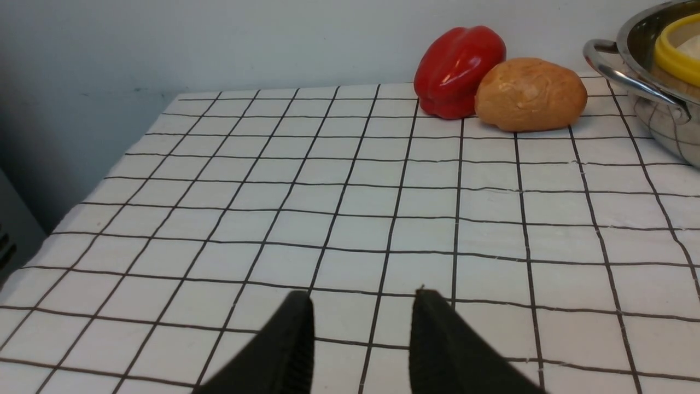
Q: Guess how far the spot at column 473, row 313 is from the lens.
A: Approx. 28.9cm.
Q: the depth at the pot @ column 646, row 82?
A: Approx. 34.0cm.
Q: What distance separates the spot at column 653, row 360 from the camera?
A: Approx. 25.5cm.
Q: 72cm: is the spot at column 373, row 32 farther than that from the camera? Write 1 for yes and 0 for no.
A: 0
